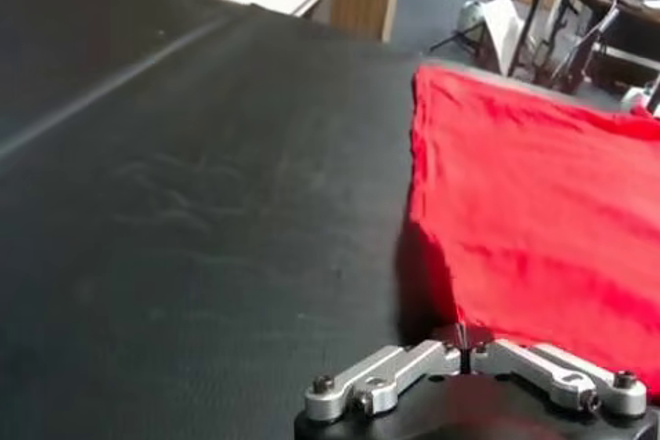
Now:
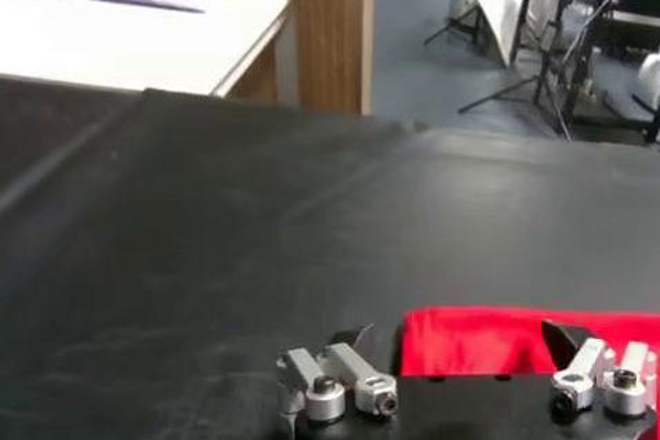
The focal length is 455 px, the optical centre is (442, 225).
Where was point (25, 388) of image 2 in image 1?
[226, 104]
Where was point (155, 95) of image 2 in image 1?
[256, 9]
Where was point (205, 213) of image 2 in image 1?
[297, 65]
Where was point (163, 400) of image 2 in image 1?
[289, 121]
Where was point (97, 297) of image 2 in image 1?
[248, 83]
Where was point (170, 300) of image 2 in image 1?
[285, 92]
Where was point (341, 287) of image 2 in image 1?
[373, 108]
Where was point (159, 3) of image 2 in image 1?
out of view
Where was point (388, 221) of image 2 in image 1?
[401, 90]
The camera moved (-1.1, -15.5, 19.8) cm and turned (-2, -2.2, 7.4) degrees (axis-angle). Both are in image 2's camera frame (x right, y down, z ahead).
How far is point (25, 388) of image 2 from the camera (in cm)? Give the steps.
Match in image 1: (226, 104)
Lens distortion: small
Without the rotation = (226, 104) rotated by (2, 2.2, -7.4) degrees = (231, 117)
Disparity in y = 117 - 388 = -271 px
Pixels from centre = 117 - 225 = -108 px
Depth = (focal length · move down - pixels from centre · move ahead) / disparity = (455 · (-15.5) - (-108) · 19.8) / (-271) = (-7052.5 - (-2138.4)) / (-271) = -4914.1 / (-271) = 18.1 cm
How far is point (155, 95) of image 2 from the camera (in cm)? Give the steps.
Match in image 1: (256, 9)
Lens distortion: small
Without the rotation = (256, 9) rotated by (2, 2.2, -7.4) degrees = (246, 18)
Disparity in x = 246 - 155 = 91 px
Pixels from centre = 246 - 442 = -196 px
Depth = (focal length · move right - pixels from centre · move ahead) / disparity = (455 · (-1.1) - (-196) · 19.8) / 91 = (-500.5 - (-3880.8)) / 91 = 3380.3 / 91 = 37.1 cm
